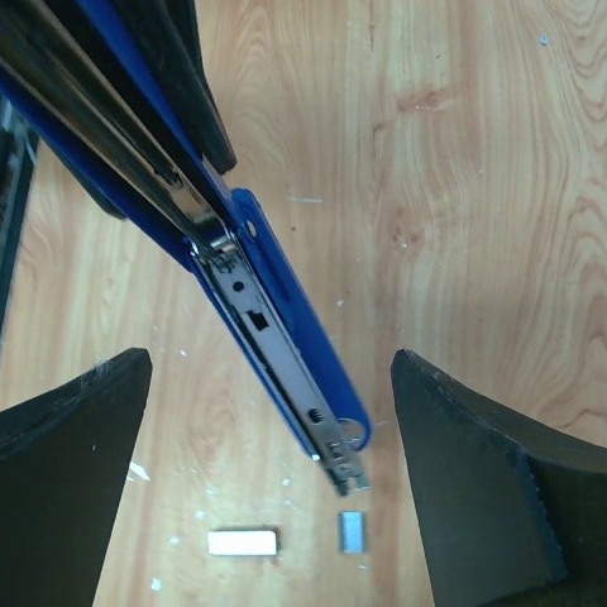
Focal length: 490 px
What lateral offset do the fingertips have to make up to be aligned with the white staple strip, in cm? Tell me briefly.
Estimate: 2.0 cm left.
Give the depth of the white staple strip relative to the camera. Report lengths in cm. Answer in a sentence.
The white staple strip sits about 27.4 cm away.
